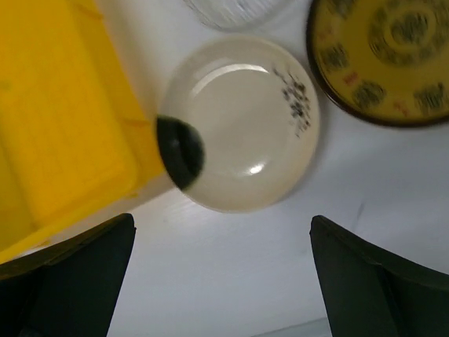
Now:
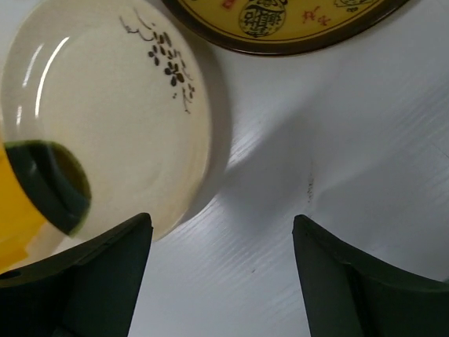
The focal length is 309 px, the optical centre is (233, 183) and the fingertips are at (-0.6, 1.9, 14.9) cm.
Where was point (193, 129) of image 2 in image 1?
[297, 148]
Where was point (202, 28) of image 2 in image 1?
[331, 93]
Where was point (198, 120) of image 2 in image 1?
[305, 145]
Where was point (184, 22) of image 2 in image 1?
[319, 83]
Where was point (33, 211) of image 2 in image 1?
[157, 166]
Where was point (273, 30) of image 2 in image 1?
[372, 107]
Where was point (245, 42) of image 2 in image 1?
[352, 108]
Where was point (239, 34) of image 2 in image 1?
[350, 102]
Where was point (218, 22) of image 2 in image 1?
[340, 90]
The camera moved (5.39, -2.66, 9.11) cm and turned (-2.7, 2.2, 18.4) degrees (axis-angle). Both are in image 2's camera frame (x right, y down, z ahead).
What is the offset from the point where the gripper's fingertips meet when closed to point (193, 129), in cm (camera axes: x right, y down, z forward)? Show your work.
Match in image 1: (297, 148)
Lens distortion: small
With the camera's turn undone = (297, 148) rotated by (2.7, -2.2, -18.4) degrees = (269, 117)
Parallax in x = 269 - 193 = 76 px
Pixels from centre = 269 - 233 = 36 px
Depth = (focal length × move right - pixels from centre × move ahead) / parallax = (309 × 5.39 - 36 × 9.11) / 76 = (1665.51 - 327.96) / 76 = 1337.55 / 76 = 17.6 cm
Right of the camera = (x - centre x) × depth / focal length = (193 - 233) × 17.6 / 309 = -2.3 cm
Down from the camera = (y - centre y) × depth / focal length = (129 - 183) × 17.6 / 309 = -3.1 cm
Offset = (right, down, depth) - fingertips = (-2.3, -3.1, 17.6) - (-0.6, 1.9, 14.9) = (-1.7, -5.0, 2.7) cm
Is that point where the fingertips would close? no
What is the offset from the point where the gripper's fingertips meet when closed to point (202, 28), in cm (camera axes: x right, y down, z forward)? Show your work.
Match in image 1: (331, 93)
Lens distortion: small
With the camera's turn undone = (331, 93) rotated by (2.7, -2.2, -18.4) degrees = (284, 53)
Parallax in x = 284 - 202 = 82 px
Pixels from centre = 284 - 233 = 51 px
Depth = (focal length × move right - pixels from centre × move ahead) / parallax = (309 × 5.39 - 51 × 9.11) / 82 = (1665.51 - 464.61) / 82 = 1200.9 / 82 = 14.6 cm
Right of the camera = (x - centre x) × depth / focal length = (202 - 233) × 14.6 / 309 = -1.5 cm
Down from the camera = (y - centre y) × depth / focal length = (28 - 183) × 14.6 / 309 = -7.3 cm
Offset = (right, down, depth) - fingertips = (-1.5, -7.3, 14.6) - (-0.6, 1.9, 14.9) = (-0.9, -9.2, -0.3) cm
Is that point where the fingertips would close? no
